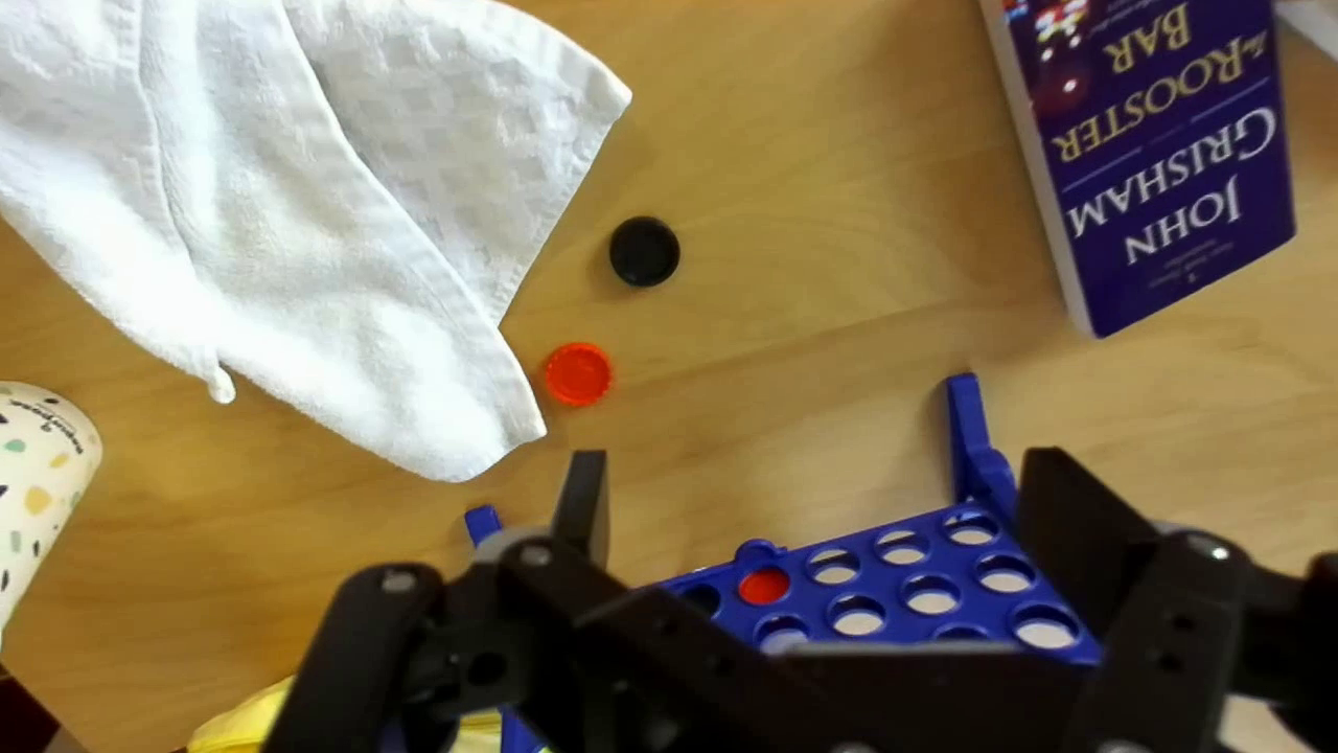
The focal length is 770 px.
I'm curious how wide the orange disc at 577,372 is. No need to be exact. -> Around 33mm.
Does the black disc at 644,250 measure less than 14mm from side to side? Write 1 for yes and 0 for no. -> 0
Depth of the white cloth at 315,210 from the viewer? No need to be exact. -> Around 300mm.
